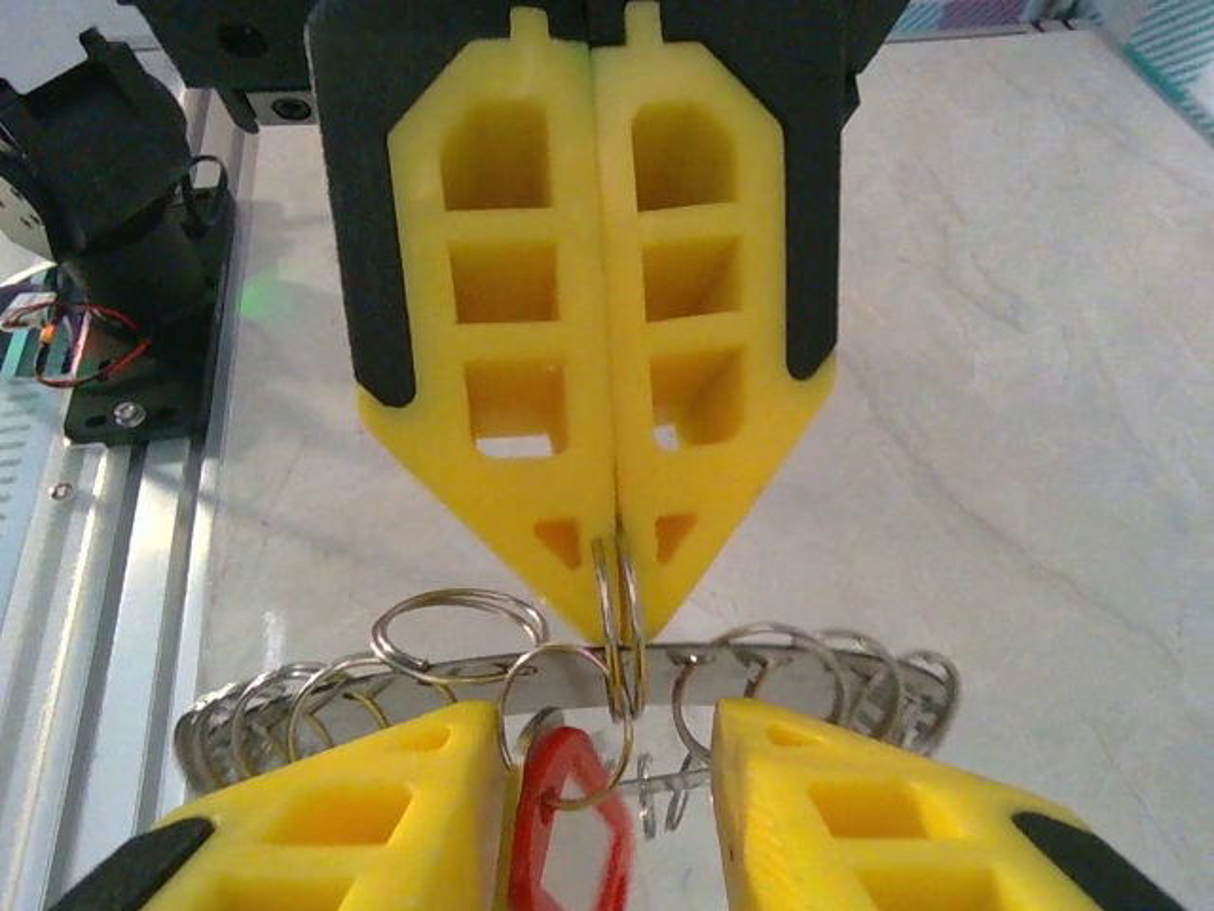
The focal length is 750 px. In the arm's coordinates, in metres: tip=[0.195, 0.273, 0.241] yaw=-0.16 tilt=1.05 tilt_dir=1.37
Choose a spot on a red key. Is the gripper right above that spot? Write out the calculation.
Red key: pixel (570, 834)
Going straight down, the gripper lands at: (568, 887)
Error right in the image ≈ 0.001 m
Error up in the image ≈ 0.018 m
Image right, in the arm's axes = (cos(yaw), sin(yaw)) = (cos(-0.16), sin(-0.16)) = (0.987, -0.159)
Image up, in the arm's axes = (-sin(yaw), cos(yaw)) = (0.159, 0.987)
Move = error right · image right + error up · image up = 0.001 · (0.987, -0.159) + 0.018 · (0.159, 0.987) = (0.004, 0.018) m
New position = tip + move = (0.195, 0.273) + (0.004, 0.018) = (0.199, 0.291) m
Length of the move = √(0.004² + 0.018²) = 0.018 m
Lined up (within 0.02 m)? 0.018 < 0.02, so yes
